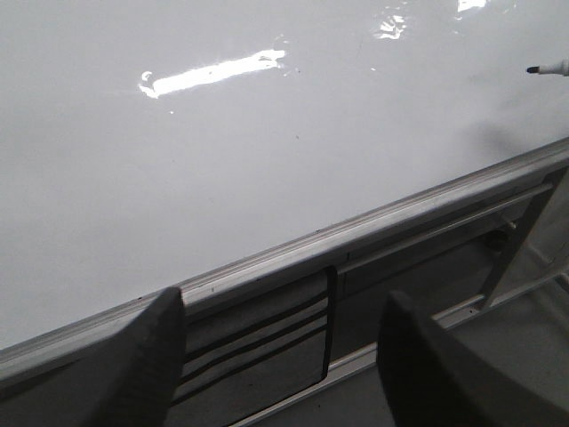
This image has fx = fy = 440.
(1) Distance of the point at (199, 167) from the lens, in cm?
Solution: About 29.8 centimeters from the camera.
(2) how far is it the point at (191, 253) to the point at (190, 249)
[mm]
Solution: About 3 millimeters, straight-line.
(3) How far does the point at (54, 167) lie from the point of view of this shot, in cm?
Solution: The camera is 27.0 centimeters from the point at (54, 167).
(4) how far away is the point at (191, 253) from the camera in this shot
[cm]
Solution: Roughly 30.8 centimeters.
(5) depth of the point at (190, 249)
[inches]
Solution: It's about 12.1 inches away.
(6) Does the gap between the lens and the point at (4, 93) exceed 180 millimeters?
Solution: Yes
